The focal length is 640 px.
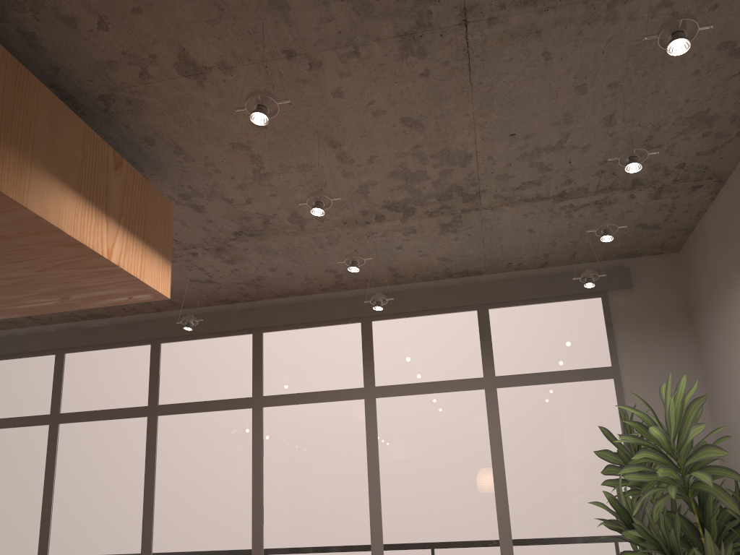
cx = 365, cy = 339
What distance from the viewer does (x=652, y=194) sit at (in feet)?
13.9

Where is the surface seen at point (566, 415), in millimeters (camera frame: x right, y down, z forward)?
(1606, 611, 5101)

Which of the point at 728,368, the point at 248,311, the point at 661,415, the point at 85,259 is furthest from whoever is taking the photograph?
the point at 248,311

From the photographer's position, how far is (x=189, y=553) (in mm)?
5452

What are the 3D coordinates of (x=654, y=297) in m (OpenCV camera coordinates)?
(2.36, -0.34, 5.20)

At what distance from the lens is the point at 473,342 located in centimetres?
541

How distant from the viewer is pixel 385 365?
5.52 metres

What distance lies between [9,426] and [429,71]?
17.4ft

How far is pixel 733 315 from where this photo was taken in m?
4.22

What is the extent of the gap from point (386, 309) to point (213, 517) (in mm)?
2338

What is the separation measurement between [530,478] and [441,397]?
3.13ft

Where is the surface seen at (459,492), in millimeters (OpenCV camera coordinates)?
(759, 1229, 5120)

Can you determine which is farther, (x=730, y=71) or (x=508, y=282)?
(x=508, y=282)

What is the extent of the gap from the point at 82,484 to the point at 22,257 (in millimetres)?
3531

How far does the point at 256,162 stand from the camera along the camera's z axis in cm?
366

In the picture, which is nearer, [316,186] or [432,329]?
[316,186]

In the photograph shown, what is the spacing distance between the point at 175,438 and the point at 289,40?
3966 millimetres

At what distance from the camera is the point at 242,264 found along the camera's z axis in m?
5.10

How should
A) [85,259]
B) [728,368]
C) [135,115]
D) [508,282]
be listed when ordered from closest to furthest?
[85,259] < [135,115] < [728,368] < [508,282]

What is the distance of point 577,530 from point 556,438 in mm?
711

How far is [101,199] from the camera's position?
9.73 ft

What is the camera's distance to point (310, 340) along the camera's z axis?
5.72m

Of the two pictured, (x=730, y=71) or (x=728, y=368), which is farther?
(x=728, y=368)
